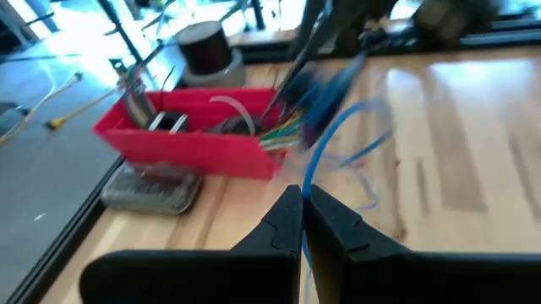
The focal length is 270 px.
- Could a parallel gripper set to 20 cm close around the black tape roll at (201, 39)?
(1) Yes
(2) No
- 1
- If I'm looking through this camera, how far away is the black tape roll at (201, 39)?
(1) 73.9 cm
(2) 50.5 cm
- 2
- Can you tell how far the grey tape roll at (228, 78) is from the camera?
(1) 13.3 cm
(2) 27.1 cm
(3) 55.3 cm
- 3
